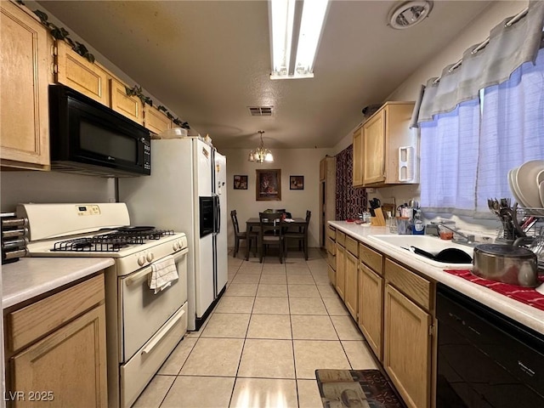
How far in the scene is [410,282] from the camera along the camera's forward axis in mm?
1159

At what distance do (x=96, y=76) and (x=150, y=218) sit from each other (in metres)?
1.11

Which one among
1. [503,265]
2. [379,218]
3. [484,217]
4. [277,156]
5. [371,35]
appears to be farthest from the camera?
[277,156]

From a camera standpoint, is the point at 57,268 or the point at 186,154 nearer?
the point at 57,268

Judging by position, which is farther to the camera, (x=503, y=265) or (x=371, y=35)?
(x=371, y=35)

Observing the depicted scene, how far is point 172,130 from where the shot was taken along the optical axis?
86.0 inches

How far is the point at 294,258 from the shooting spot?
4.61 metres

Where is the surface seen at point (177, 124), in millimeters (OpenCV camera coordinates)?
(-1132, -949, 2742)

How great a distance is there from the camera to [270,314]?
237 centimetres

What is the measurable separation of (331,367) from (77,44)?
2.61 m

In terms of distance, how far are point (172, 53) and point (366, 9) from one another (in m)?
1.51

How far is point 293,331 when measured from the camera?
6.78ft

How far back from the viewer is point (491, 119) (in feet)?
4.46

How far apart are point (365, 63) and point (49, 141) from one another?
7.82ft

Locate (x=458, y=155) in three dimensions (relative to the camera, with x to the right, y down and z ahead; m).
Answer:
(1.34, -0.35, 1.65)

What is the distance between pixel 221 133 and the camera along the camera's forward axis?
432 cm

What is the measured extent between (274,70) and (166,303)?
84.9 inches

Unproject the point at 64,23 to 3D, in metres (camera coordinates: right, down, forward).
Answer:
(-1.47, -1.27, 1.62)

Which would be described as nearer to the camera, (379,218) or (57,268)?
(57,268)

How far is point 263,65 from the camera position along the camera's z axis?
6.97 ft

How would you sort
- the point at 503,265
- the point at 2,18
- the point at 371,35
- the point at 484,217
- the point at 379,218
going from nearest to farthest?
the point at 503,265
the point at 2,18
the point at 484,217
the point at 371,35
the point at 379,218

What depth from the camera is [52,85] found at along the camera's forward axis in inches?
47.3

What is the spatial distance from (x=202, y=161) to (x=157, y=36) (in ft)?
3.23
